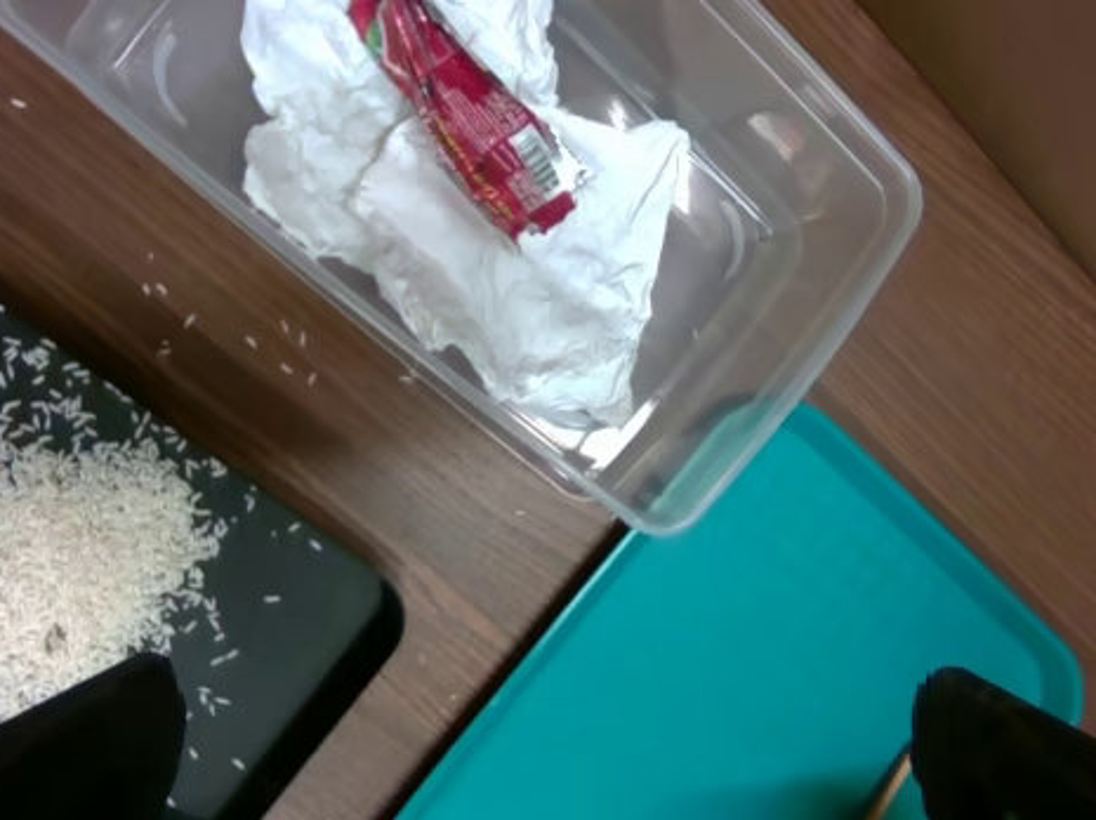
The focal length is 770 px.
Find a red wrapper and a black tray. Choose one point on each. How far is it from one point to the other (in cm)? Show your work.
Red wrapper: pixel (515, 166), depth ≈ 34.3 cm
Black tray: pixel (317, 639), depth ≈ 37.4 cm
Offset across the image ≈ 24.2 cm
Depth offset = 37.4 - 34.3 = 3.1 cm
Straight-line distance = √(offset across the image² + depth offset²) = √(24.2² + 3.1²) = 24.4 cm
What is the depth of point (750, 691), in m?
0.429
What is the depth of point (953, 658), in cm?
45.7
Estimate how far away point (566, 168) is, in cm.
35.6
